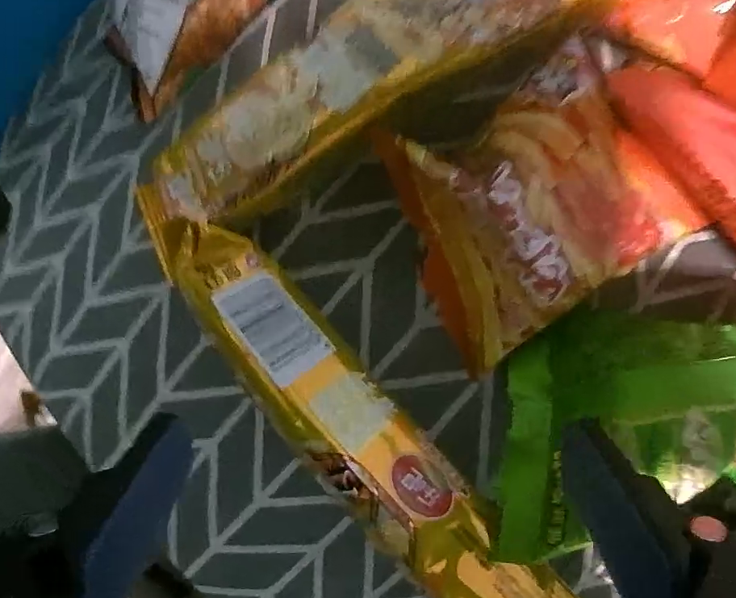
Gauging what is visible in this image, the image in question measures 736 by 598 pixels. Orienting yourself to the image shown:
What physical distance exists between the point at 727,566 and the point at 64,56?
0.321 m

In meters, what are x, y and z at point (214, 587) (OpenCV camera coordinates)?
(-0.060, 0.113, 0.165)

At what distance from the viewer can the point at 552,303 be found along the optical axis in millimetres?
127

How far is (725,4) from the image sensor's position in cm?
10.5

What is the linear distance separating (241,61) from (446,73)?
0.107m

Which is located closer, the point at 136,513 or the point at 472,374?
the point at 136,513

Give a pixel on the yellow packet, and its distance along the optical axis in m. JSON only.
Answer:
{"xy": [361, 430], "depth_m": 0.128}

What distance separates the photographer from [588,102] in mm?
112

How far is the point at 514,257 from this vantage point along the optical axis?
12.1cm

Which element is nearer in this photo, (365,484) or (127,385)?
(365,484)

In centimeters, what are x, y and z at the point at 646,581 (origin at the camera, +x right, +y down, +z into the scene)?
(4.7, 4.8, 6.5)

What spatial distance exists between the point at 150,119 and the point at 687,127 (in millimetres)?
184

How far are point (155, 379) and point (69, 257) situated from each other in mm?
72

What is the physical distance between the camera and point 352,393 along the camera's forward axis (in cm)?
13.2

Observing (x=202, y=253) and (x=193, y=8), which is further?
(x=193, y=8)

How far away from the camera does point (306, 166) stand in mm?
142

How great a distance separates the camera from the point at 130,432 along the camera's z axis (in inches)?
6.99

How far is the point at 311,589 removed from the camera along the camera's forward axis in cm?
16.0
